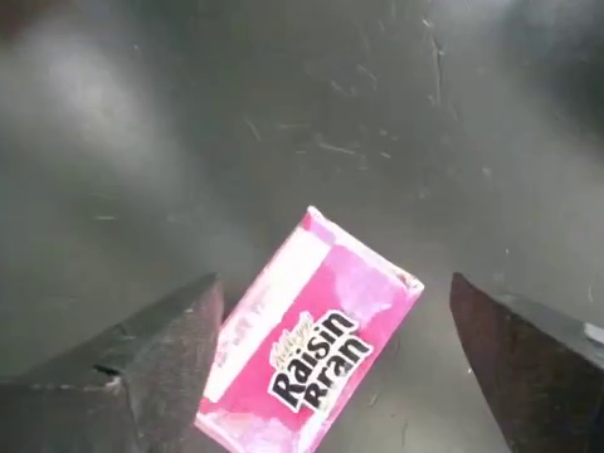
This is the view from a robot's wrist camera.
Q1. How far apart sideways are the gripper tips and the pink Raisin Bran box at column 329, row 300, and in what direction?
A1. 0.6 cm to the left.

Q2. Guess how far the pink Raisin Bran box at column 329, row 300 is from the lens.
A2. The pink Raisin Bran box at column 329, row 300 sits about 11.8 cm away.

